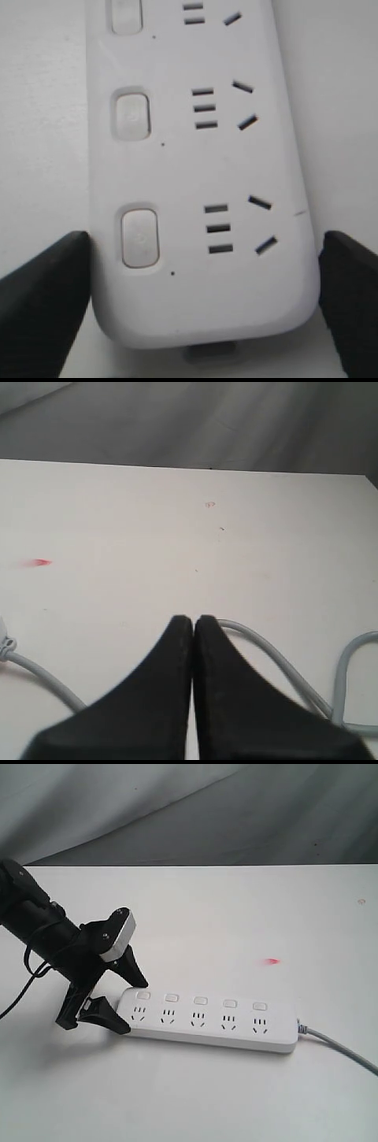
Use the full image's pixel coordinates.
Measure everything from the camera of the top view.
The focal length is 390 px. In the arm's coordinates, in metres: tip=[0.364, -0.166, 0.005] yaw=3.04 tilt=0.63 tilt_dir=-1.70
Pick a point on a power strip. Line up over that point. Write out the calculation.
Power strip: pixel (206, 299)
Spot straight below the gripper: (209, 274)
Error right in the picture ≈ -0.001 m
Error up in the picture ≈ -0.007 m
Picture right, in the arm's axes = (cos(yaw), sin(yaw)) = (cos(3.04), sin(3.04)) = (-0.995, 0.101)
Picture up, in the arm's axes = (-sin(yaw), cos(yaw)) = (-0.101, -0.995)
Move = error right * picture right + error up * picture up = -0.001 * (-0.995, 0.101) + (-0.007) * (-0.101, -0.995) = (0.002, 0.007) m
New position = tip + move = (0.364, -0.166) + (0.002, 0.007) = (0.366, -0.159) m
Distance to move = sqrt(0.002^2 + 0.007^2) = 0.007 m
Lined up before moving (within 0.02 m)? 0.007 < 0.02, so yes
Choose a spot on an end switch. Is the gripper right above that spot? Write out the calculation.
End switch: pixel (140, 235)
Spot straight below the gripper: (209, 274)
Error right in the picture ≈ -0.020 m
Error up in the picture ≈ 0.011 m
Picture right, in the arm's axes = (cos(yaw), sin(yaw)) = (cos(3.04), sin(3.04)) = (-0.995, 0.101)
Picture up, in the arm's axes = (-sin(yaw), cos(yaw)) = (-0.101, -0.995)
Move = error right * picture right + error up * picture up = -0.020 * (-0.995, 0.101) + 0.011 * (-0.101, -0.995) = (0.019, -0.013) m
New position = tip + move = (0.364, -0.166) + (0.019, -0.013) = (0.383, -0.179) m
Distance to move = sqrt(0.019^2 + (-0.013)^2) = 0.023 m
Lined up (within 0.02 m)? 0.023 >= 0.02, so no
